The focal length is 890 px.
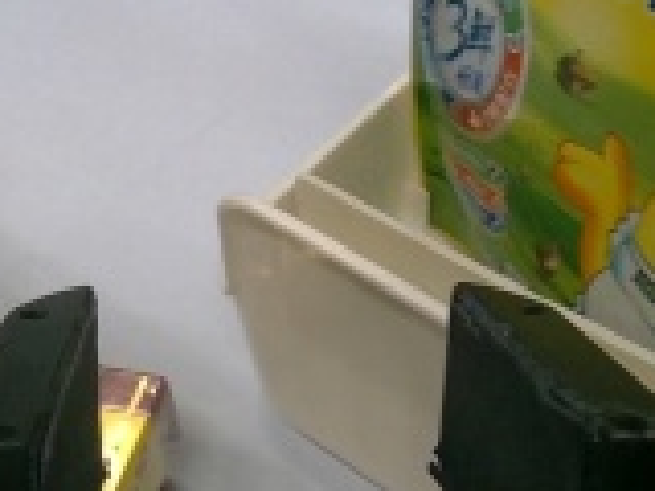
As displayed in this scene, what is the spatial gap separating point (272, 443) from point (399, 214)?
8.0 cm

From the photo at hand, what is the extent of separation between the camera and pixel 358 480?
0.228 meters

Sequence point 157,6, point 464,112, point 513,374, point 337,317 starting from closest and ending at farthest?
point 513,374 < point 337,317 < point 464,112 < point 157,6

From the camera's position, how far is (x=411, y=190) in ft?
0.896

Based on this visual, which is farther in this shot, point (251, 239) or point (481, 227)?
point (481, 227)

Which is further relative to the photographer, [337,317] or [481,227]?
[481,227]

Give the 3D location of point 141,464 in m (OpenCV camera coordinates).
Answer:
(-0.043, 0.050, 0.198)

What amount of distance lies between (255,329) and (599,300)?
72mm

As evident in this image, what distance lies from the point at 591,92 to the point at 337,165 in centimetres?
8.1

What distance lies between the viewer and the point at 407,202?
274 millimetres

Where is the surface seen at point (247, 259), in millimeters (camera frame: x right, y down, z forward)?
(-16, 3, 177)

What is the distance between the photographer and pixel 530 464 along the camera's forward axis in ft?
0.278

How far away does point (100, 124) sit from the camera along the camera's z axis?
331 mm

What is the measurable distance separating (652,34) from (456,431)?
0.085m

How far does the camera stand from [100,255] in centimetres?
28.5

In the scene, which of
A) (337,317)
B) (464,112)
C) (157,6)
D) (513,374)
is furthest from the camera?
(157,6)

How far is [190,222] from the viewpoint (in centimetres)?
29.4

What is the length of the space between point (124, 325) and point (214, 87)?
0.116 meters

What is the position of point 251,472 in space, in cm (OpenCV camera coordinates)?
(-2.0, 6.0, 23.0)

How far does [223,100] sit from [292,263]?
0.184m

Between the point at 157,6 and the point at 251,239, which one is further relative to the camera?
the point at 157,6

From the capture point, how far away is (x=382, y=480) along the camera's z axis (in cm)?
21.6

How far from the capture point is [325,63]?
350 millimetres
